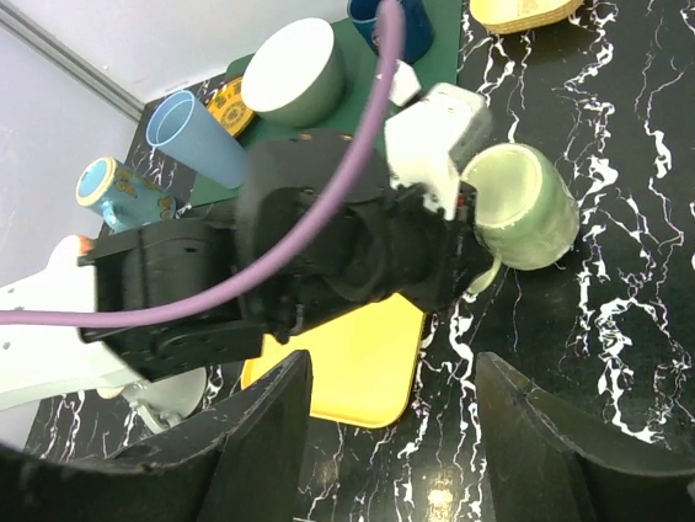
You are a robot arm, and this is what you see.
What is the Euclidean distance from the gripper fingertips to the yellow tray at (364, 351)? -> The yellow tray at (364, 351) is 36.9 cm away.
